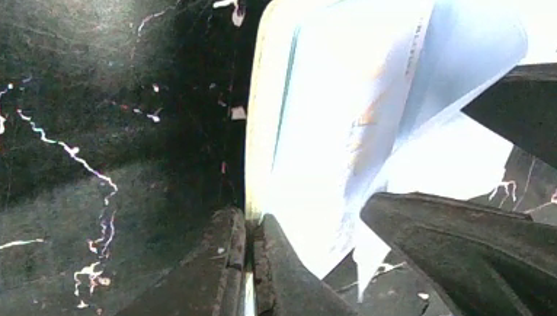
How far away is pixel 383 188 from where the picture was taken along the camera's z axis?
21.4cm

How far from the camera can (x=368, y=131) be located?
18.9 cm

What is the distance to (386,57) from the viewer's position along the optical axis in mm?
177

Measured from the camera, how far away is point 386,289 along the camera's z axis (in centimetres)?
28.0

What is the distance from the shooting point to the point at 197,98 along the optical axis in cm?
16.2

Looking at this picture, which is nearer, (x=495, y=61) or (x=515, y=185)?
(x=495, y=61)

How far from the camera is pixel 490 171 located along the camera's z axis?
0.264m

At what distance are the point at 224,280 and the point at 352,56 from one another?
8.3 centimetres

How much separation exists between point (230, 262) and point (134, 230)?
0.074m

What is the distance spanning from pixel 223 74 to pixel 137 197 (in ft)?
0.134

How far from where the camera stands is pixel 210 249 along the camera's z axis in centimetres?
11.4

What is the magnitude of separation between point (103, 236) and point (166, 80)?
48mm

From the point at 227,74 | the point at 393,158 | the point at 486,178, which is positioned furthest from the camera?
the point at 486,178

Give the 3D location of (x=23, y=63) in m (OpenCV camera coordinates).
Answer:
(-0.054, -0.020, 0.131)

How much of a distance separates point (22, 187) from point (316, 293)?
0.087 metres

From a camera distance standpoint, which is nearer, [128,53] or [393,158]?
[128,53]

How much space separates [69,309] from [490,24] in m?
0.150

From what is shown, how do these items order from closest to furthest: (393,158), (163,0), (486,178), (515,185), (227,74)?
(163,0), (227,74), (393,158), (486,178), (515,185)

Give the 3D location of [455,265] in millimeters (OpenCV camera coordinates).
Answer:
(44, 27, 158)

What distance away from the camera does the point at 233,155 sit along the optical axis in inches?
7.10

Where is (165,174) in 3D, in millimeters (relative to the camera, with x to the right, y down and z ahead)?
(-31, 4, 170)

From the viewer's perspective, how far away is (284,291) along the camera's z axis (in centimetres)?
9.3
